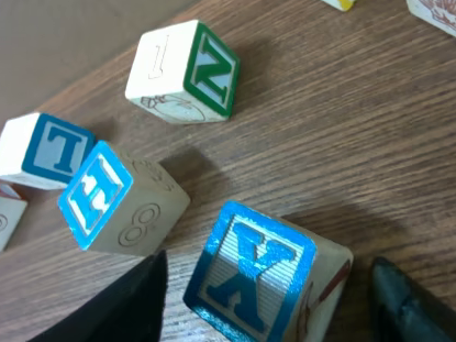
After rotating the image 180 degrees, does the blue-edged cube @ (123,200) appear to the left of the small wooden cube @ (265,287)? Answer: No.
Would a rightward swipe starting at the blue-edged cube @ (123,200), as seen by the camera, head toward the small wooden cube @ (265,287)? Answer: Yes.
